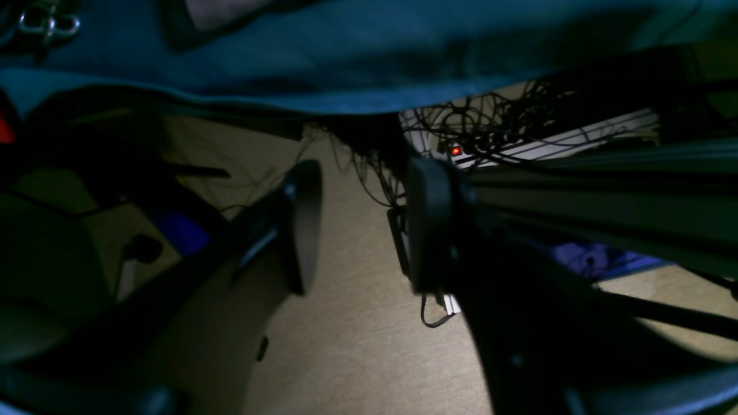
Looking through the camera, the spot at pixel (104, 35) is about 6.2 inches away.
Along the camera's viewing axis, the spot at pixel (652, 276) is 37.4 inches out.
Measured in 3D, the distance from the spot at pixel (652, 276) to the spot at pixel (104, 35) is 51.3 inches.
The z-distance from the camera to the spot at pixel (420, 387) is 37.7 inches.
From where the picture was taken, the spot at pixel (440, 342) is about 37.2 inches away.
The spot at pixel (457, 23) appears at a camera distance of 6.5 inches.
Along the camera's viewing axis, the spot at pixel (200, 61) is 6.3 inches out.
